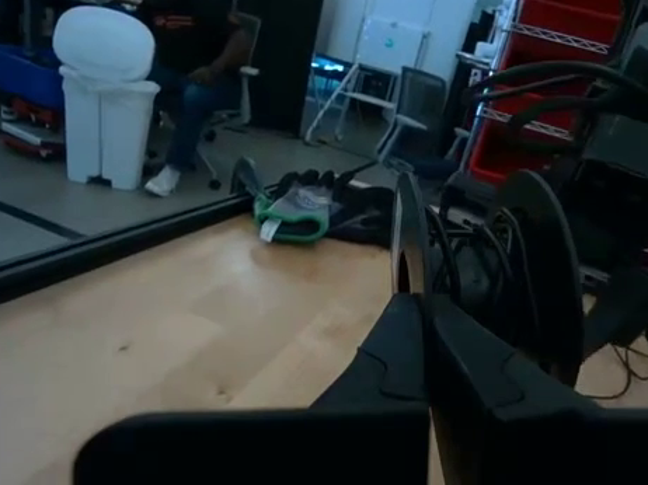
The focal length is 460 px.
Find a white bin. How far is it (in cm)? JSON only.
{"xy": [107, 91], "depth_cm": 232.7}
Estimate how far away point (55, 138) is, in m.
2.667
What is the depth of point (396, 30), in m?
4.572
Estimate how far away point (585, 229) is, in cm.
25.8
